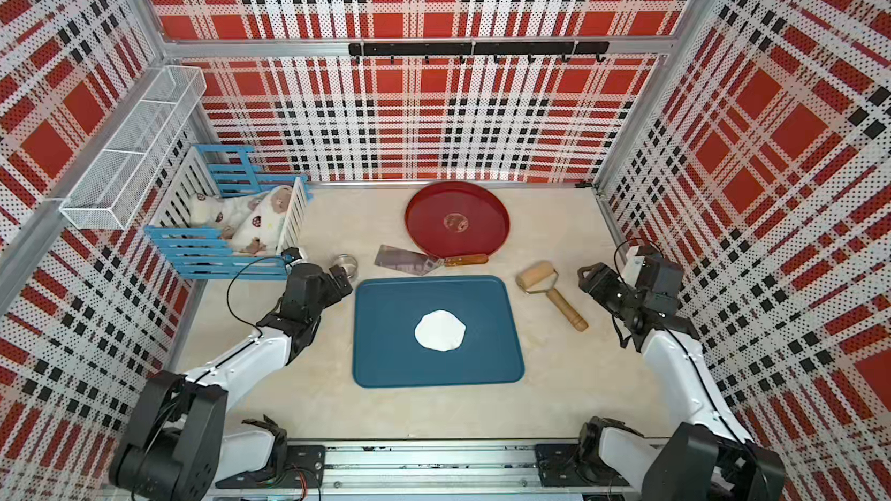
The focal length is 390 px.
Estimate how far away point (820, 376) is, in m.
0.627
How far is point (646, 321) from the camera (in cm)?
59.6
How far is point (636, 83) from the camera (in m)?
1.007
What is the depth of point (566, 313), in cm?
94.0
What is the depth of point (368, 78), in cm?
100.6
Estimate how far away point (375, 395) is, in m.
0.842
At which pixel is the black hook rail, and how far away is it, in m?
(563, 49), 0.905 m
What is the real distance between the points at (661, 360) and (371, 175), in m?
0.934
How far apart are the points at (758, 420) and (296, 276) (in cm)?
90.2
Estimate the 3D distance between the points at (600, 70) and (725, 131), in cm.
31.3
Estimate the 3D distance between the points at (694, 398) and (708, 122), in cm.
66.1
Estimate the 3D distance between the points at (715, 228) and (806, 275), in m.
0.197
